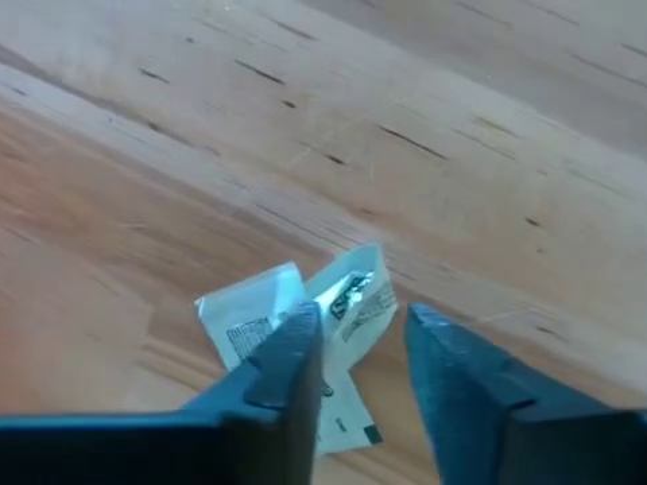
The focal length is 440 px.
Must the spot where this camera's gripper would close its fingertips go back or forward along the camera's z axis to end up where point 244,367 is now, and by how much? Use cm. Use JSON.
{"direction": "back", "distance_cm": 3.7}

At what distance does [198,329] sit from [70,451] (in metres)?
0.101

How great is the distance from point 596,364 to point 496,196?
0.060 m

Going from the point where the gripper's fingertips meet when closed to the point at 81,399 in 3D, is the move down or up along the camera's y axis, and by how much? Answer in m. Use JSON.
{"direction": "down", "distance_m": 0.032}

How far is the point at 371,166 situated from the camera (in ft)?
0.399

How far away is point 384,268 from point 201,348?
62 mm

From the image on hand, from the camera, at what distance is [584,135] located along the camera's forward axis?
117 millimetres

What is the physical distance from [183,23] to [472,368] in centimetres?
11.1

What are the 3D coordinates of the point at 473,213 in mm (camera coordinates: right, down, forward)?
(42, -8, 123)

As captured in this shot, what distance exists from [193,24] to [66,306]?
92 millimetres

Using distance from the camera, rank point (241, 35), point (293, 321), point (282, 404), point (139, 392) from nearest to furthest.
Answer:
1. point (282, 404)
2. point (293, 321)
3. point (241, 35)
4. point (139, 392)

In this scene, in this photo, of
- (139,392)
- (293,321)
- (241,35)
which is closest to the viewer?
(293,321)

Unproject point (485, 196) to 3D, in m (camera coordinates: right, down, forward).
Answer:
(0.045, -0.013, 0.121)

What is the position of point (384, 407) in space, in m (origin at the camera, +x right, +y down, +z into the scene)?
(0.019, 0.051, 0.136)

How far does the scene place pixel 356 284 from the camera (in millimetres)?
126

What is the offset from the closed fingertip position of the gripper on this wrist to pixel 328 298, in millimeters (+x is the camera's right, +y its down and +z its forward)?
(-10, -3, 17)

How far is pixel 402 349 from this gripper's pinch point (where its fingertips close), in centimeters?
2.9

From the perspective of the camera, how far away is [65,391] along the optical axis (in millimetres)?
142

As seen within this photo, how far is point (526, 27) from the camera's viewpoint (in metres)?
0.112

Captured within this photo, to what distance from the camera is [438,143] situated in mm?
119

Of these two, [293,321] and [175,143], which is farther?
[175,143]

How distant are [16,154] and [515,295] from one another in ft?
0.495

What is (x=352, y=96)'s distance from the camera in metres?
0.118

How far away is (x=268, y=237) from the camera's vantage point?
0.128 m

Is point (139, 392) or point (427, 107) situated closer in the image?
point (427, 107)

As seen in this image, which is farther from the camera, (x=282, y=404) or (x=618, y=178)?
(x=618, y=178)

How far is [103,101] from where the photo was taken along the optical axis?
123 mm
